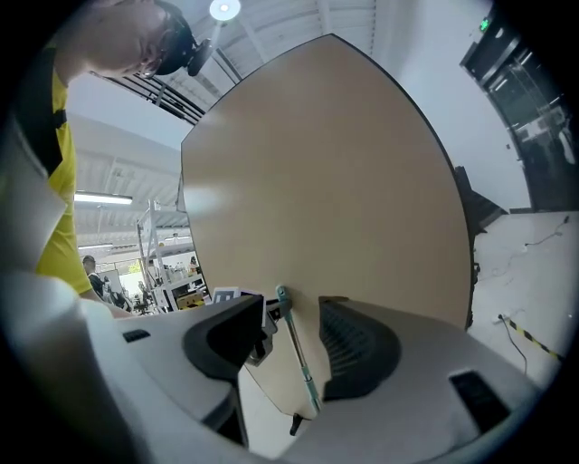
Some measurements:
The distant handle at <298, 353> has a depth from the camera of 14.1 in.
Looking at point <225, 229> and point <290, 112>, what sits nearer the lens is point <290, 112>.
The straight-line distance between point <194, 159> and the distant handle at <298, 353> is 33.6 in.
Of the pair point <218, 185> and point <365, 202>, the one farther out is point <218, 185>.
